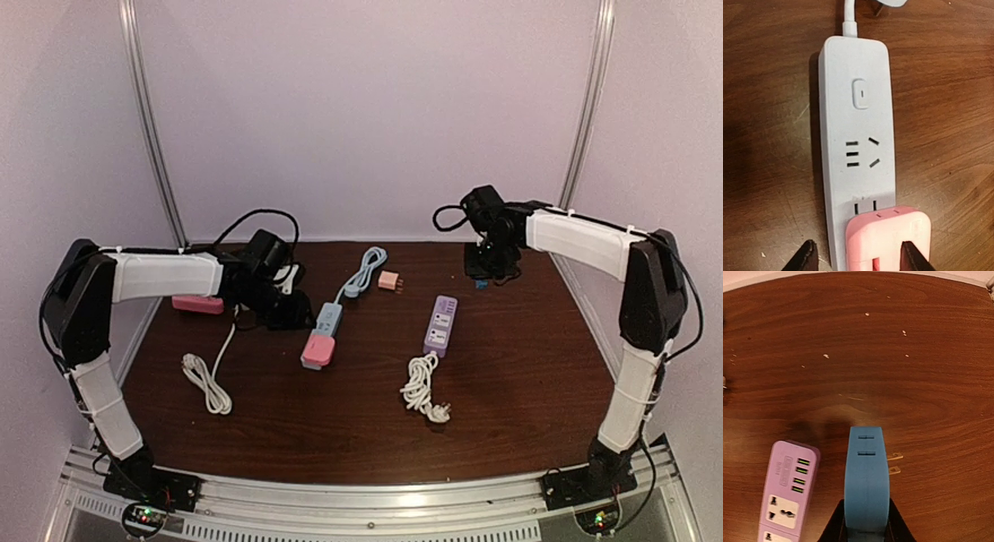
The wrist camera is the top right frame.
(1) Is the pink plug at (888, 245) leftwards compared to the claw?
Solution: No.
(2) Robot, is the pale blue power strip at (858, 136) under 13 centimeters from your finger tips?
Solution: Yes.
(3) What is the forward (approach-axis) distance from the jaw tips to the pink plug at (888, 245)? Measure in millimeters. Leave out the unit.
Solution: 23
